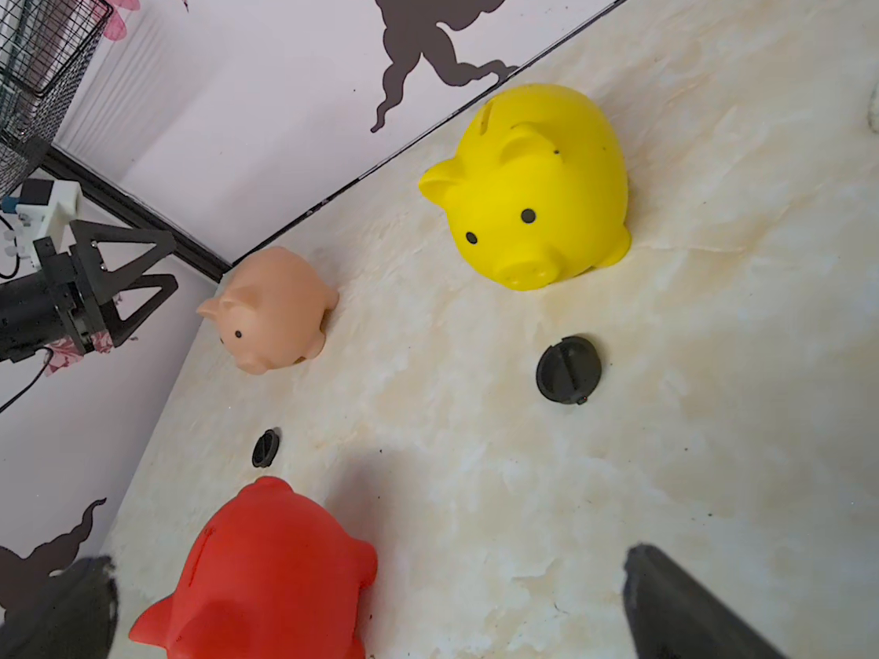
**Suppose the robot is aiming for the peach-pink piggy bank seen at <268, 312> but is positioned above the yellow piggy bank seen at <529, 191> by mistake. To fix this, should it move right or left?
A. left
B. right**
A

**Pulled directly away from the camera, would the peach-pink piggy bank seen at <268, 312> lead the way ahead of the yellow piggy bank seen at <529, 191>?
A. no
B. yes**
B

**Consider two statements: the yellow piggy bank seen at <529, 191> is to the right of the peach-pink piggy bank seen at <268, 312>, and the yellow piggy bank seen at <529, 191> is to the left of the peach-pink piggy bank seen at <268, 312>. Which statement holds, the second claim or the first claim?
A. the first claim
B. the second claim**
A

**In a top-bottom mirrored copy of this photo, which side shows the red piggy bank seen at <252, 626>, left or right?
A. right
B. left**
B

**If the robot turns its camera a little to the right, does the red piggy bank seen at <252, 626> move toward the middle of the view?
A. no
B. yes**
A

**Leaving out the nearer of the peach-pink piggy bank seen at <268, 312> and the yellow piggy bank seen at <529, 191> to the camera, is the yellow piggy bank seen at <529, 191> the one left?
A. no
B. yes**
A

